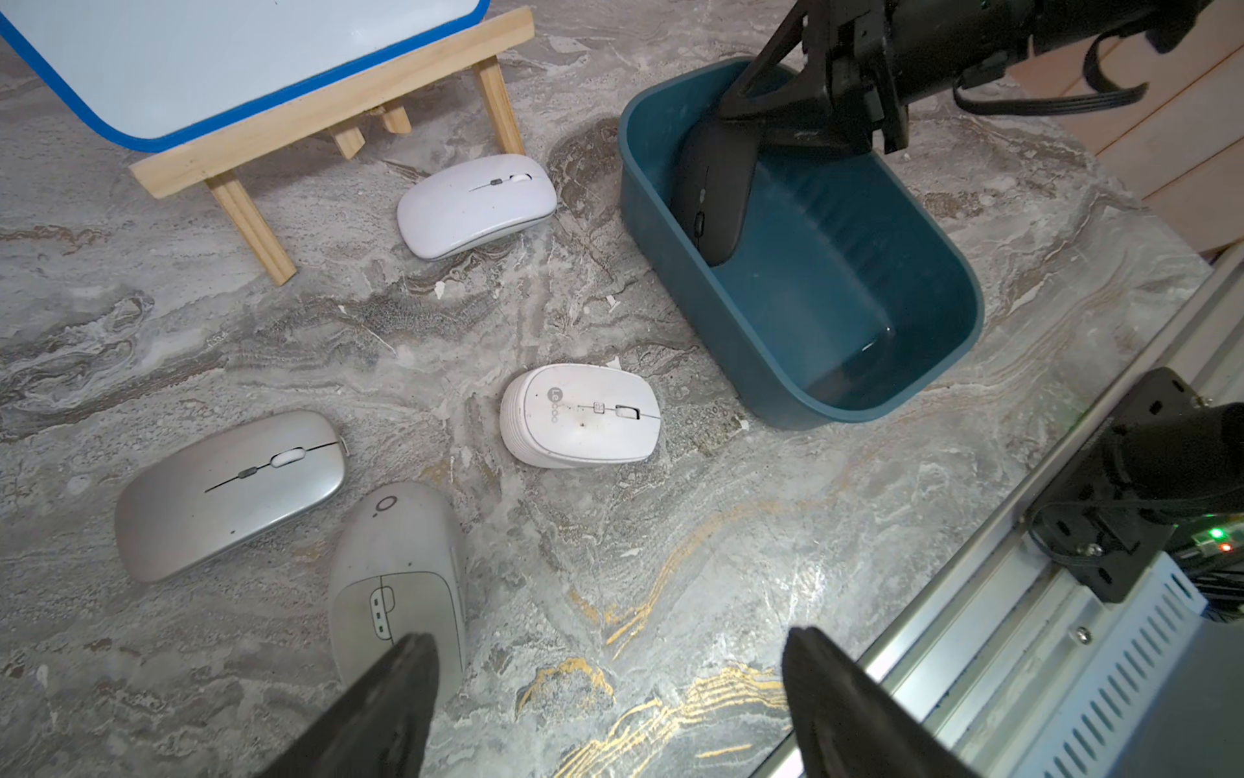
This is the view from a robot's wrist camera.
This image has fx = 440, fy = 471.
in the frame, does the white mouse at (580, 414) sit left or right of the pale grey oval mouse at (240, 482)?
right

Seen from the wrist camera, is moving the slim black mouse at (719, 152) toward the pale grey oval mouse at (240, 482) a move to the right or to the left?
left

Toward the slim black mouse at (719, 152), does the white mouse at (580, 414) need to move up or down in the image?
up

Which way, up or down in the image, would the pale grey oval mouse at (240, 482) have to slide to end up at the slim black mouse at (719, 152)?
up

Is the pale grey oval mouse at (240, 482) narrow enough for the jaws at an opening of 0.04 m? Yes or no?
no

From what you can see, is the white mouse at (580, 414) too wide to fit between fingers opened to 0.02 m? Yes or no?
yes

